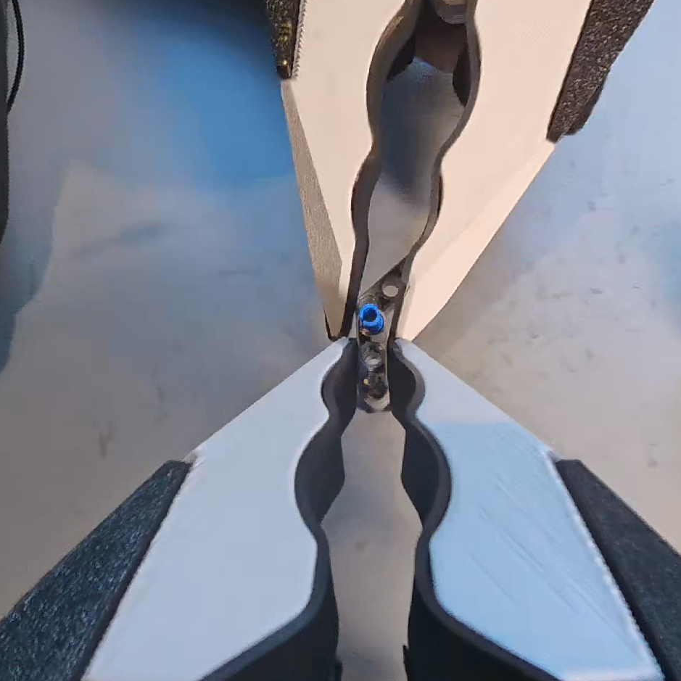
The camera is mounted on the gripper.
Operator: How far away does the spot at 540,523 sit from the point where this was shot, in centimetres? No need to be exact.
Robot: 8
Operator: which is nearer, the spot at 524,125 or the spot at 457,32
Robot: spot at 524,125
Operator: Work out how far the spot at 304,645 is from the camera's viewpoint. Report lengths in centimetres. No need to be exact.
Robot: 7
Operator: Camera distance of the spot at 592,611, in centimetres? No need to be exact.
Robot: 7
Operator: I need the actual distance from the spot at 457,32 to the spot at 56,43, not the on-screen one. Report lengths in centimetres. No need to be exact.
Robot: 17
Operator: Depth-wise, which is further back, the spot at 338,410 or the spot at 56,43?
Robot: spot at 56,43
